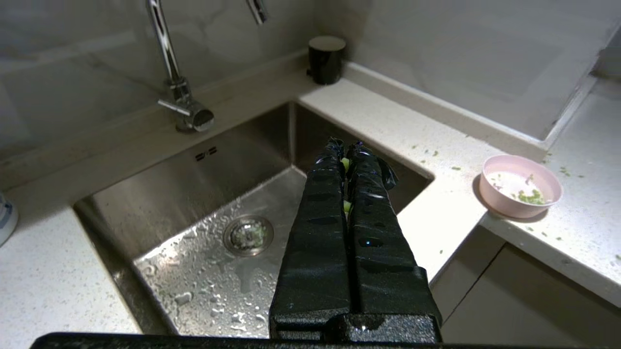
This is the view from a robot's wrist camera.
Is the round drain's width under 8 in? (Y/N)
Y.

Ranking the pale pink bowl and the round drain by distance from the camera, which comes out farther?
The round drain.

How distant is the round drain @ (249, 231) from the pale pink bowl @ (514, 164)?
Approx. 21.7 in.

